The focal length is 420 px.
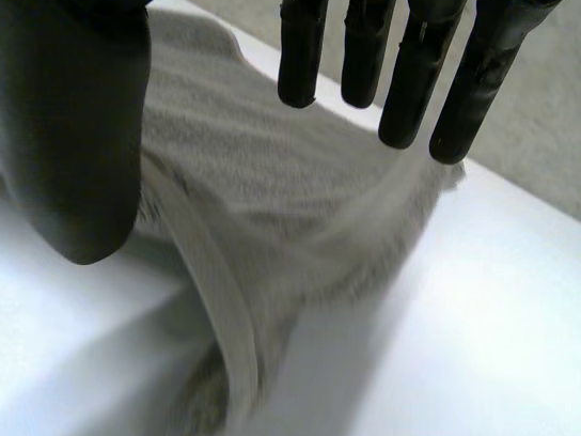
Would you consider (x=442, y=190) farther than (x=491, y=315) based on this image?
Yes

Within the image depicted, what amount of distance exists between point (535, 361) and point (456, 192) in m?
0.214

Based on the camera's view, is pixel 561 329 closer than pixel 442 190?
Yes

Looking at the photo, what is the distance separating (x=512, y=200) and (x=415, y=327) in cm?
28.6

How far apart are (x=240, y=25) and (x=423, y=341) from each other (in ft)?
1.973

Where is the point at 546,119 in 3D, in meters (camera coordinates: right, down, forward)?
(0.334, -0.129, 0.539)

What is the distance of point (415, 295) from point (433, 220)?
0.352 feet

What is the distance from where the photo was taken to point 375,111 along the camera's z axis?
0.616 meters

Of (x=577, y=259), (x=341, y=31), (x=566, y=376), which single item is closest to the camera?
(x=566, y=376)

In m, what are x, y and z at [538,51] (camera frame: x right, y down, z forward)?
(0.315, -0.211, 0.521)

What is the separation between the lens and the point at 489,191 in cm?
53.3

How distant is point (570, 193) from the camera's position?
0.551 metres

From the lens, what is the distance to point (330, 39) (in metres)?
0.646

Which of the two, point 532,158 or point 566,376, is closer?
point 566,376

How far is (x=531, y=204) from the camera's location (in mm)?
548

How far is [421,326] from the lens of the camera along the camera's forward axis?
0.351 metres

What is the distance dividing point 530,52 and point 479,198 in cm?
20.2

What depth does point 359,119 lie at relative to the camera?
565 mm

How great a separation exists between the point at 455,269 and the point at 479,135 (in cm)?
26.7

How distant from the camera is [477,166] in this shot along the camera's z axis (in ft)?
1.919

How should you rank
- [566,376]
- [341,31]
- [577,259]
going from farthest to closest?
1. [341,31]
2. [577,259]
3. [566,376]

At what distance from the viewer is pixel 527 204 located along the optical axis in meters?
0.544

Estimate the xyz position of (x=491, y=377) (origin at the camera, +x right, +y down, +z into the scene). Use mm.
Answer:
(160, 127, 332)
